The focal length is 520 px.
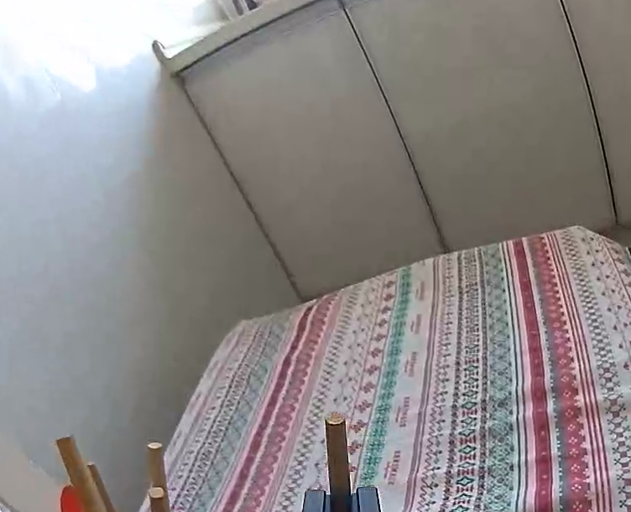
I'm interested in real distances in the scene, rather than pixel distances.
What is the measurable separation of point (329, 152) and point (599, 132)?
1.885 ft

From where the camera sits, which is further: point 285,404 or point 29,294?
point 29,294

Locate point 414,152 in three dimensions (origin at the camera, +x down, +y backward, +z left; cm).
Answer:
(-22.4, -106.8, -20.5)

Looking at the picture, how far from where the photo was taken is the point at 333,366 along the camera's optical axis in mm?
610

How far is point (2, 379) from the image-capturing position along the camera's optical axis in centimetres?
57.0

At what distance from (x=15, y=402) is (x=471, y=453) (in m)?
0.559

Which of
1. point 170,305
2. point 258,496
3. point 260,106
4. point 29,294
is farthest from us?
point 260,106

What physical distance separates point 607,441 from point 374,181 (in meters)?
0.844

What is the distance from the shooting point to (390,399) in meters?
0.517

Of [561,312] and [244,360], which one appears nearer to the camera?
[561,312]

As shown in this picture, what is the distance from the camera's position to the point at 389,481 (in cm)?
42.0

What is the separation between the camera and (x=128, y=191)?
0.893m

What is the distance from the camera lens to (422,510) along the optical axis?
0.374 metres

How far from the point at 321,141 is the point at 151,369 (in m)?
0.597

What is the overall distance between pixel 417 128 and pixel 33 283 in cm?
77.4

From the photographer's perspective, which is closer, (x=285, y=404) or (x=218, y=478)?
(x=218, y=478)

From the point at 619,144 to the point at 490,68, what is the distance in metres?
0.307

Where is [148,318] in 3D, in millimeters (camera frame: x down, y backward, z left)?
(98, -849, 288)

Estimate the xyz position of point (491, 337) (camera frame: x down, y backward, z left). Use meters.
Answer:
(0.083, -0.529, -0.190)

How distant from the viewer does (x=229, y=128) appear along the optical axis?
1.154 metres

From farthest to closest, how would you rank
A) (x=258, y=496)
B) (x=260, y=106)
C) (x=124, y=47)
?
(x=260, y=106)
(x=124, y=47)
(x=258, y=496)

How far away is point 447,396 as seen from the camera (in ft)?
1.584

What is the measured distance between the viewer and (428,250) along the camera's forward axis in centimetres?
117.8
